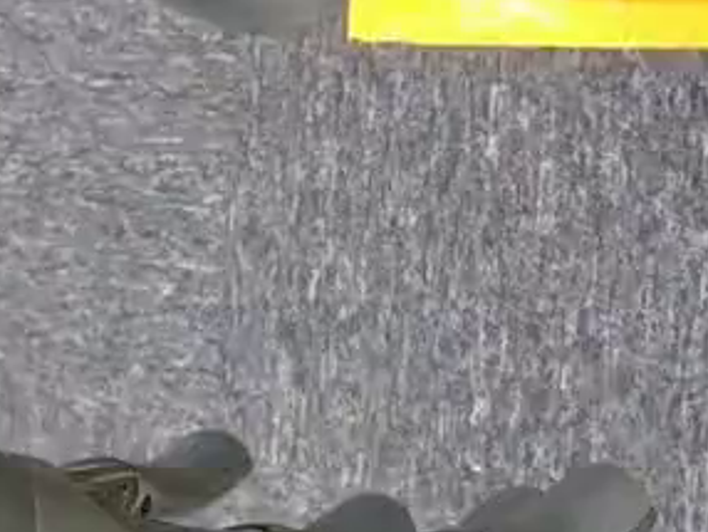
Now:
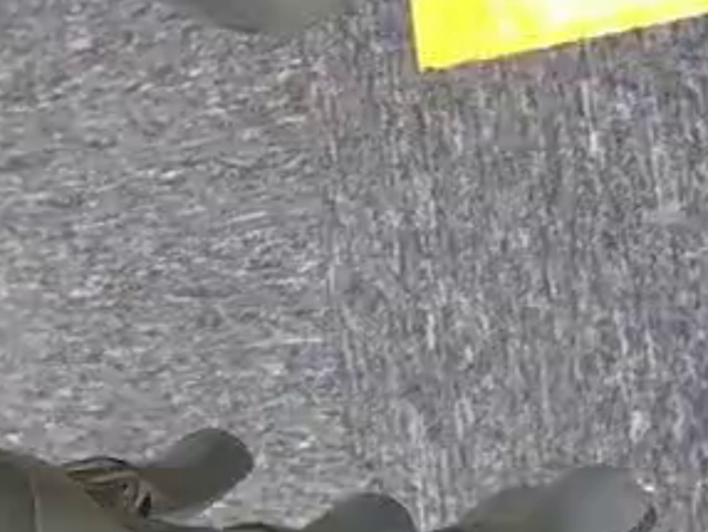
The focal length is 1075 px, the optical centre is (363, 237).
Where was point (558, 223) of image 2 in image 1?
[444, 212]
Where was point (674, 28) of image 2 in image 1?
[583, 55]
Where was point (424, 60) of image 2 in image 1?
[353, 30]
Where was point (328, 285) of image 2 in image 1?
[227, 221]
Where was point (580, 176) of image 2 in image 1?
[473, 173]
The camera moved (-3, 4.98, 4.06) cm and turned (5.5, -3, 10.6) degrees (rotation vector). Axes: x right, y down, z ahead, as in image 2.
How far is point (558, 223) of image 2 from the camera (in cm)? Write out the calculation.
In image 1: (444, 212)
Lens distortion: small
With the camera's turn undone = (444, 212) rotated by (-5.5, 3, -10.6) degrees = (504, 295)
Parallax in y = 295 - 223 = 72 px
Pixels from centre = 295 - 237 = 58 px
Depth = (focal length · move down - pixels from centre · move ahead) / parallax = (1075 · 4.98 - 58 · 4.06) / 72 = (5353.5 - 235.48) / 72 = 5118.02 / 72 = 71.1 cm
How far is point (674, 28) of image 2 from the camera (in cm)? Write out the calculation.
In image 1: (583, 55)
Lens distortion: small
With the camera's turn undone = (583, 55) rotated by (-5.5, 3, -10.6) degrees = (611, 115)
Parallax in y = 115 - 28 = 87 px
Pixels from centre = 115 - 237 = -122 px
Depth = (focal length · move down - pixels from centre · move ahead) / parallax = (1075 · 4.98 - (-122) · 4.06) / 87 = (5353.5 - (-495.32)) / 87 = 5848.82 / 87 = 67.2 cm
